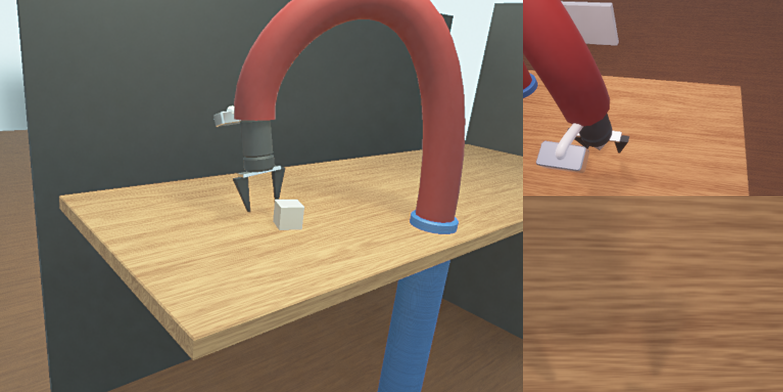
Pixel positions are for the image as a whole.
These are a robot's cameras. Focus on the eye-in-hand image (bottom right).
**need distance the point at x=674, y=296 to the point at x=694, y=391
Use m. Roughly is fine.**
0.07 metres

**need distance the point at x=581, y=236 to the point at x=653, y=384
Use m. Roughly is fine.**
0.10 metres

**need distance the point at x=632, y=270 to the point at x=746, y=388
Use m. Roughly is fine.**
0.12 metres

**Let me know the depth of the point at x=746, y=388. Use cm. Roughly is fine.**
20 centimetres

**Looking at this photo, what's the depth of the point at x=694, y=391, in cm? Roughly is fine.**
19 centimetres

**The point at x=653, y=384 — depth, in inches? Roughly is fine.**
7 inches

